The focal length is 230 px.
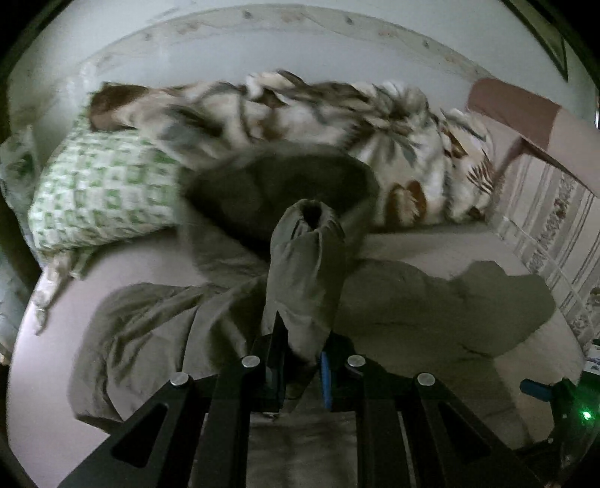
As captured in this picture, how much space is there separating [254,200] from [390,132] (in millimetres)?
403

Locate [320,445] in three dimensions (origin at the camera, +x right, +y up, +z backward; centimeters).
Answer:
(2.2, -19.9, -18.5)

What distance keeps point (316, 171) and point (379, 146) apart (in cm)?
27.7

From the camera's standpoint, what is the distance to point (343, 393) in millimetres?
65

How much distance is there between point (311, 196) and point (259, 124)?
0.727ft

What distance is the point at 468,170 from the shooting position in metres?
0.498

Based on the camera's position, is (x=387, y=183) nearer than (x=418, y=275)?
No

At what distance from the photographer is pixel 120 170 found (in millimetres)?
283

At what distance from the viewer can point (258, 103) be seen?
0.419m

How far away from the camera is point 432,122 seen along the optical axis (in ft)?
1.697

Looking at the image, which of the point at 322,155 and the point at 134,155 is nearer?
the point at 322,155

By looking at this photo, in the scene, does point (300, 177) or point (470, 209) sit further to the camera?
point (470, 209)

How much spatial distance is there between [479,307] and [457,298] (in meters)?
0.043

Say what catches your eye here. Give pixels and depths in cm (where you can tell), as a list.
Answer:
- pale sheet (45, 375)
- floral blanket (375, 123): 44.6 cm
- green checked pillow (101, 192)
- striped cover (555, 233)
- cuff (308, 240)

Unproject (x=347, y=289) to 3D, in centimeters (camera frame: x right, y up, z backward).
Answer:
(7.5, -4.9, -35.1)

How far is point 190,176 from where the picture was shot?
0.822 ft

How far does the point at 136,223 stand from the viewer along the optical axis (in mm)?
333

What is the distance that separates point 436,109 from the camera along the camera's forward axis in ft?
1.911
